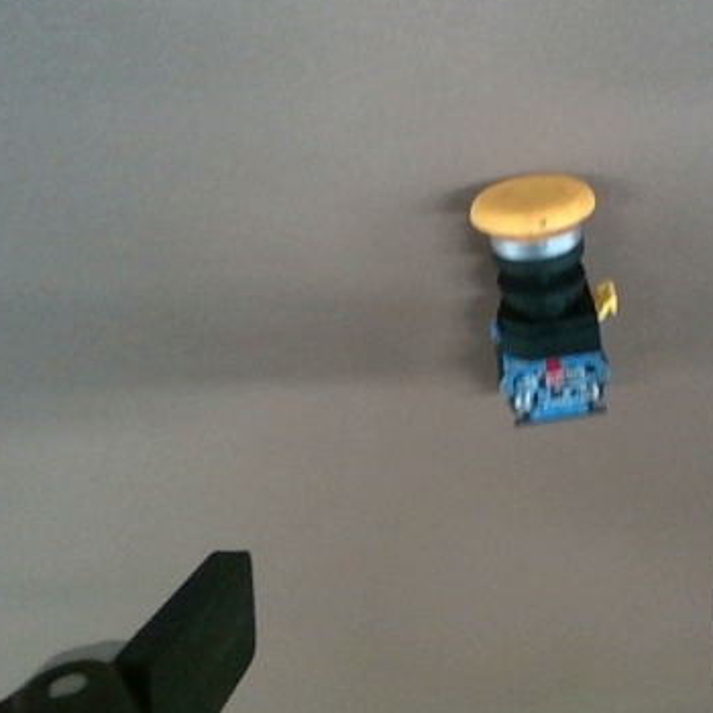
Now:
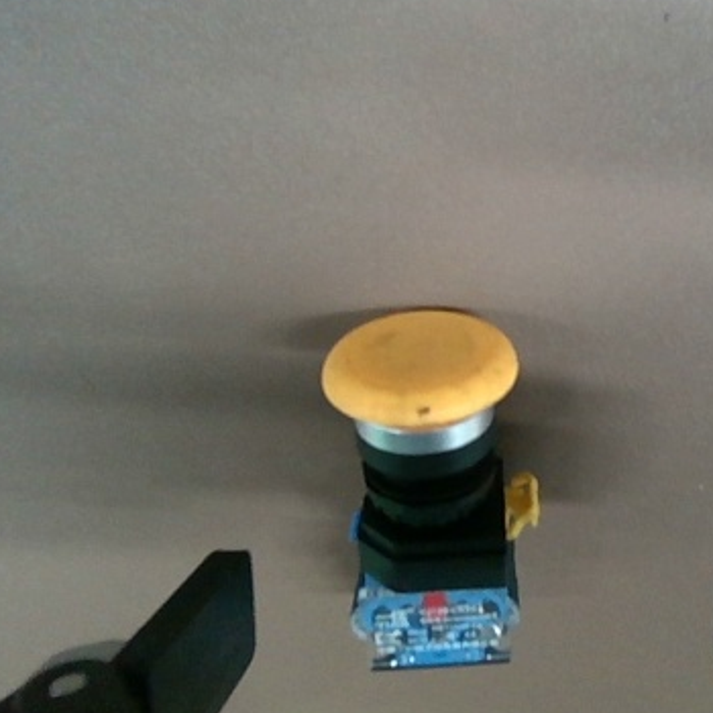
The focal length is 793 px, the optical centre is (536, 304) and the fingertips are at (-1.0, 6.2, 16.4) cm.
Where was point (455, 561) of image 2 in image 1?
[564, 335]
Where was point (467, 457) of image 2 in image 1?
[566, 262]
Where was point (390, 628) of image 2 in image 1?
[525, 391]
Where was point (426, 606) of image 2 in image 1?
[548, 370]
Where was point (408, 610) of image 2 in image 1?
[537, 374]
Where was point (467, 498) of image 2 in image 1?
[569, 291]
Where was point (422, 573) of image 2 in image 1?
[543, 345]
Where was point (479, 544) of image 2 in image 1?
[579, 321]
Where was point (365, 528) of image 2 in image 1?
[502, 321]
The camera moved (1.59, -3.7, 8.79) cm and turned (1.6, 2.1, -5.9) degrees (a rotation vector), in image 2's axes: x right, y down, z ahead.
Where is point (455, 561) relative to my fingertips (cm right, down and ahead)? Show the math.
In image 1: (564, 335)
Lens distortion: small
With the camera's turn undone = (564, 335) rotated by (-1.6, -2.1, 5.9) degrees = (531, 358)
Parallax in y = 358 - 561 = -203 px
Pixels from centre = 358 - 304 = 54 px
Depth = (focal length * move down - pixels from centre * move ahead) / parallax = (793 * (-3.7) - 54 * 8.79) / (-203) = (-2934.1 - 474.66) / (-203) = -3408.76 / (-203) = 16.8 cm
Right of the camera = (x - centre x) * depth / focal length = (455 - 536) * 16.8 / 793 = -1.7 cm
Down from the camera = (y - centre y) * depth / focal length = (561 - 304) * 16.8 / 793 = 5.4 cm
Offset = (right, down, depth) - fingertips = (-1.7, 5.4, 16.8) - (-1.0, 6.2, 16.4) = (-0.7, -0.8, 0.4) cm
Between the fingers? yes
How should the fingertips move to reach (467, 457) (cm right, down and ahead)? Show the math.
In image 1: (566, 262)
Lens distortion: small
With the camera's turn undone = (566, 262) rotated by (-1.6, -2.1, 5.9) degrees = (540, 286)
Parallax in y = 286 - 457 = -171 px
Pixels from centre = 286 - 304 = -18 px
Depth = (focal length * move down - pixels from centre * move ahead) / parallax = (793 * (-3.7) - (-18) * 8.79) / (-171) = (-2934.1 - (-158.22)) / (-171) = -2775.88 / (-171) = 16.2 cm
Right of the camera = (x - centre x) * depth / focal length = (467 - 536) * 16.2 / 793 = -1.4 cm
Down from the camera = (y - centre y) * depth / focal length = (457 - 304) * 16.2 / 793 = 3.1 cm
Offset = (right, down, depth) - fingertips = (-1.4, 3.1, 16.2) - (-1.0, 6.2, 16.4) = (-0.4, -3.1, -0.2) cm
Between the fingers? no
